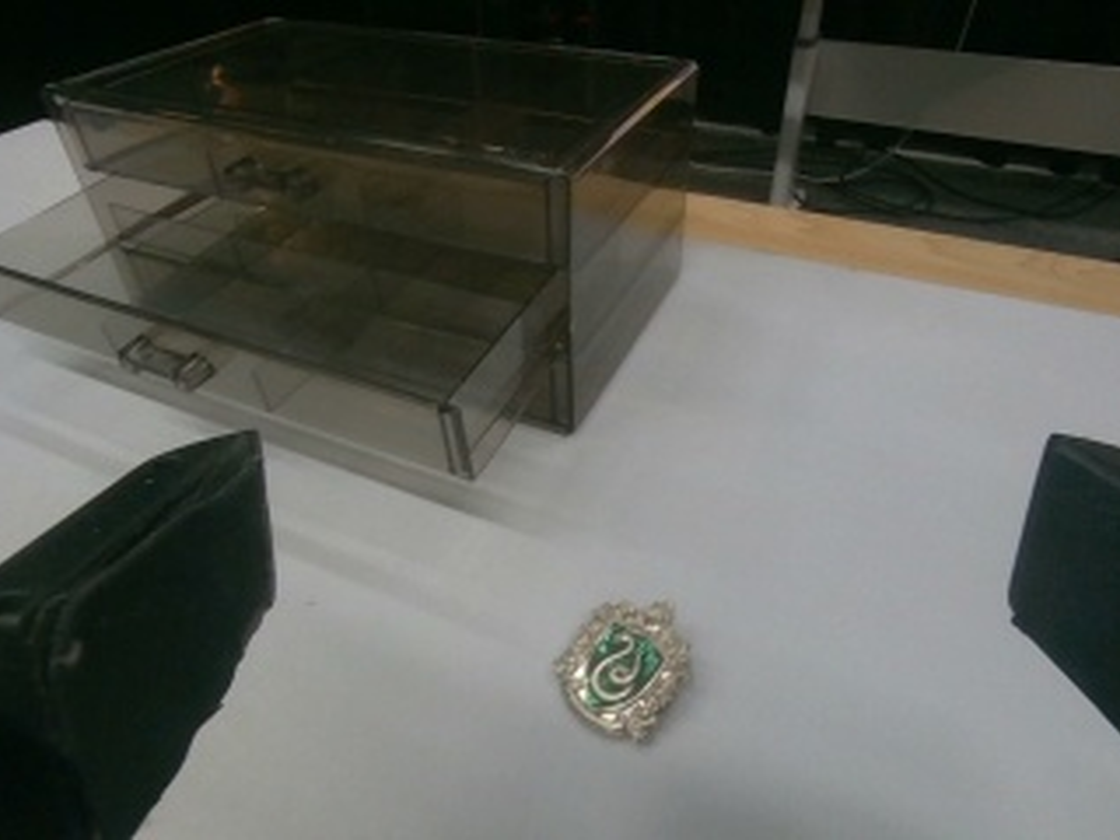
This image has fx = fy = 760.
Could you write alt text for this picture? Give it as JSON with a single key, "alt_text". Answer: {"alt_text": "A silver and green crest with a snake on it lies on a white surface between two dark gripper fingers, near a smoky see-through drawer unit with one drawer pulled open."}
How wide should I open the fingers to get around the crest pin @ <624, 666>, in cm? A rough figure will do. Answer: 3cm.
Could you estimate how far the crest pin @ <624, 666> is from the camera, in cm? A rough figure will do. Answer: 21cm.
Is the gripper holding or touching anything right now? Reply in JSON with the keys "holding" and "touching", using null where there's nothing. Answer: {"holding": null, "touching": null}
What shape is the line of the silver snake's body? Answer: A curvy S shape
